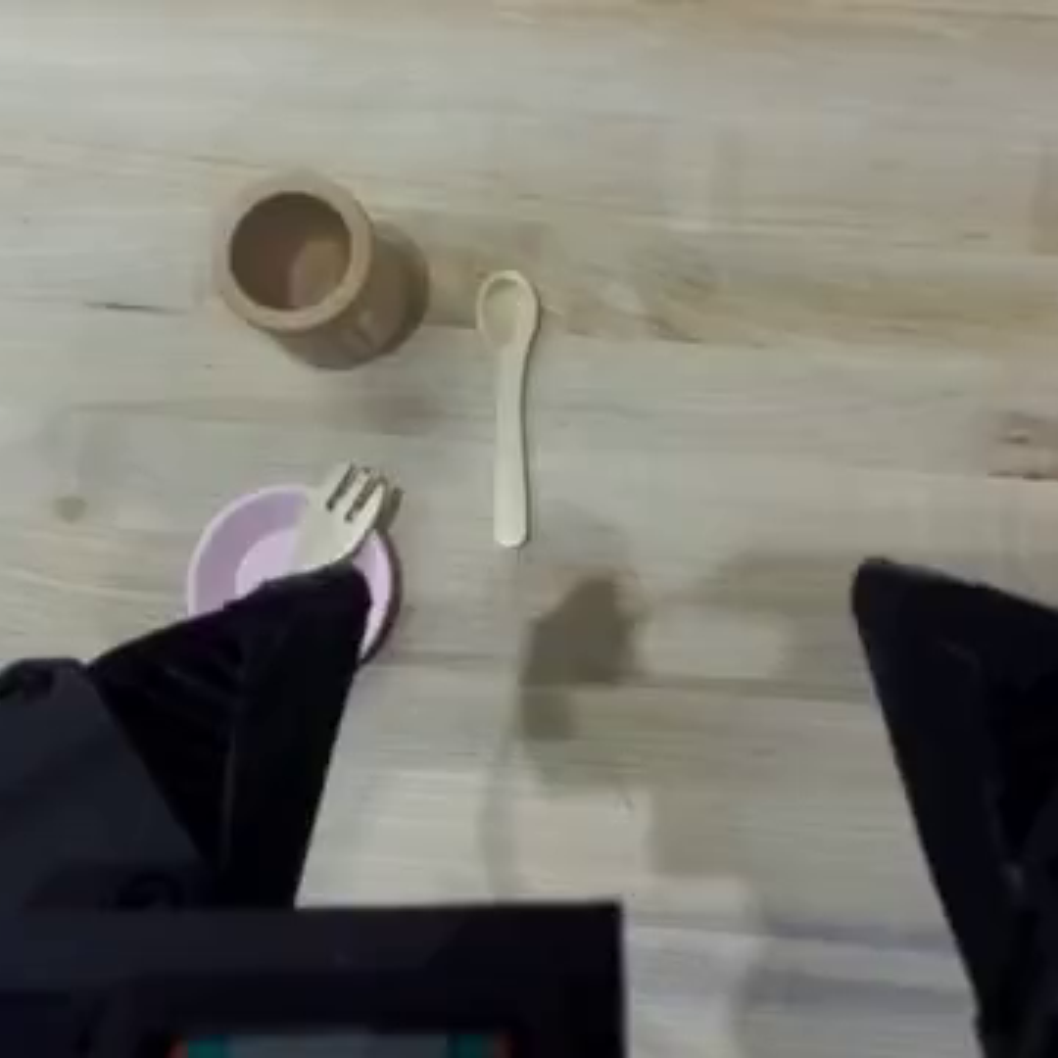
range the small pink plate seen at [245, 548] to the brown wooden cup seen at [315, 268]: 114 millimeters.
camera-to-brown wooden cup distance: 426 millimeters.
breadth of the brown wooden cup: 54 millimeters.
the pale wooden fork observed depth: 411 millimeters.
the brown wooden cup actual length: 78 millimeters.
